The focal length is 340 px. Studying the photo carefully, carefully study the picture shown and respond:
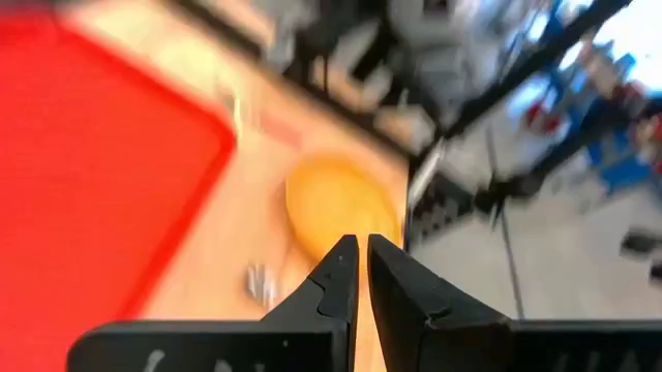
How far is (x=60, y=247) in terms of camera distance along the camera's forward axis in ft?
1.178

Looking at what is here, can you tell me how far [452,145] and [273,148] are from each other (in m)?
0.446

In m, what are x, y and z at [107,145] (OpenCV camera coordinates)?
(-0.301, -0.058, 0.440)

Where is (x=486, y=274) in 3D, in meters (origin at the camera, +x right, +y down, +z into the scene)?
(1.021, 0.572, 2.223)

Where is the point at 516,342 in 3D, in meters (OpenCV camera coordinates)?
(0.019, 0.016, 0.034)

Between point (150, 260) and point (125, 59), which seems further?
point (125, 59)

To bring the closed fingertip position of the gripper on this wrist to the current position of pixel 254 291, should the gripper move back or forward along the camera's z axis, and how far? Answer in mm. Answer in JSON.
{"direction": "forward", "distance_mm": 348}

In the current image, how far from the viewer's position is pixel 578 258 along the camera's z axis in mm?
2393

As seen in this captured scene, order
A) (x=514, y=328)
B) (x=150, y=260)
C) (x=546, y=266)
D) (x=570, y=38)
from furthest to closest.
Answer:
(x=546, y=266) > (x=570, y=38) > (x=150, y=260) > (x=514, y=328)

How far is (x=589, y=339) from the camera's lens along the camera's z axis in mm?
34

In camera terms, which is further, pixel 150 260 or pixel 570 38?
pixel 570 38

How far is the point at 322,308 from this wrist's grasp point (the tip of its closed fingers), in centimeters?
5.2

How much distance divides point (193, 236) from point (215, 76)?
31.6 cm

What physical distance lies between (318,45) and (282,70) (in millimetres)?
91

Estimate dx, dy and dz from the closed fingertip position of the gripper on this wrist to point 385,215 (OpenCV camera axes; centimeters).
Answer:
(9.2, 3.4, 55.3)

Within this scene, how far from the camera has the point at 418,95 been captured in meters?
0.768

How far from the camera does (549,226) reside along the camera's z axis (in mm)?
2561

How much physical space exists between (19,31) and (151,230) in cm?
33.0

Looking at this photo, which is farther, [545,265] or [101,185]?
[545,265]

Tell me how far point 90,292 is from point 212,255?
0.452 ft

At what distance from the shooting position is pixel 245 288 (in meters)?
0.453

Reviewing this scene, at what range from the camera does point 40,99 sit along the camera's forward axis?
42.3 cm

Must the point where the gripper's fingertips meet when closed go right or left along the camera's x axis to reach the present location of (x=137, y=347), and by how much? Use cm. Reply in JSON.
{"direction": "left", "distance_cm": 3.1}

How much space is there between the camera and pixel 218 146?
53.9 cm

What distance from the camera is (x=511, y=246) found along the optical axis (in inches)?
95.99

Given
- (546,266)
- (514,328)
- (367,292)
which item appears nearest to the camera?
(514,328)

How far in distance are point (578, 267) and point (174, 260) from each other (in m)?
2.791
